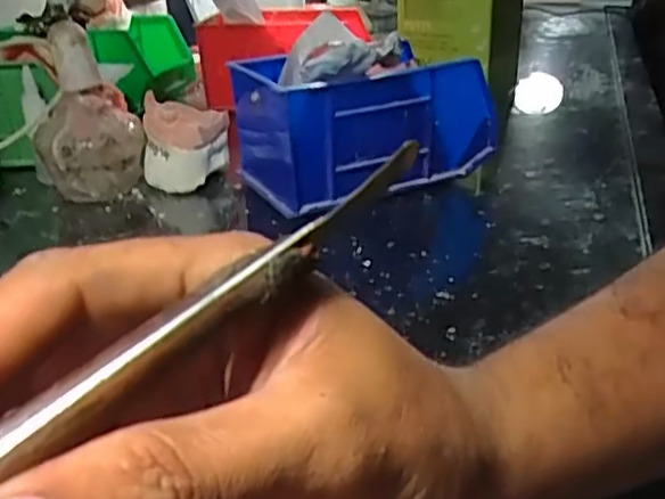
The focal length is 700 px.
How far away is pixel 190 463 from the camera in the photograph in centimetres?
11.2

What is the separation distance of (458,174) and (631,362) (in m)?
0.327

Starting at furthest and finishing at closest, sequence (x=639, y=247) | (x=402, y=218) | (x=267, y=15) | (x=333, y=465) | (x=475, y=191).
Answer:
(x=267, y=15), (x=475, y=191), (x=402, y=218), (x=639, y=247), (x=333, y=465)

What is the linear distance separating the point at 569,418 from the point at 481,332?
14.9 centimetres

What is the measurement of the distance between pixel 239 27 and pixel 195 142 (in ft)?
0.751

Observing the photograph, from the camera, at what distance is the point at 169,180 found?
0.515 m

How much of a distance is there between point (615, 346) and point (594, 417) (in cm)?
2.7

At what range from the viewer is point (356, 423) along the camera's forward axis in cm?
13.4

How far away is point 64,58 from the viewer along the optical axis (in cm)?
47.7

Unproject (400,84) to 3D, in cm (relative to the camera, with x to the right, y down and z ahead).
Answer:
(4.4, -10.8, 45.6)

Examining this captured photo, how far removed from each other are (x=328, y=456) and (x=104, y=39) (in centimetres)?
64.2

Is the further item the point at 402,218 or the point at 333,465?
the point at 402,218

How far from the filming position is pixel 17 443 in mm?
108

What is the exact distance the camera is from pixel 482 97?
1.643ft

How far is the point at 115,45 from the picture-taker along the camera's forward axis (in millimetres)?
679

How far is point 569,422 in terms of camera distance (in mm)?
185

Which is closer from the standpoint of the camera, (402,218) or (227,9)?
(402,218)

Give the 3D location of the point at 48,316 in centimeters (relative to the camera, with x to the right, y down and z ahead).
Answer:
(-4.9, 1.1, 12.0)

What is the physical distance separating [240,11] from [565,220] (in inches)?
15.33

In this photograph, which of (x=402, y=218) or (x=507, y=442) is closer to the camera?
(x=507, y=442)

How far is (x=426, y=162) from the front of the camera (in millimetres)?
500

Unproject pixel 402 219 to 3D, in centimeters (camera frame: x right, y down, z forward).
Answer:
(4.6, -2.0, 45.4)

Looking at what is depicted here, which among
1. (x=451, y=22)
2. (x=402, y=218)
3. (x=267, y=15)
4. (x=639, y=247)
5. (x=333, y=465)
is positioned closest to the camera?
(x=333, y=465)
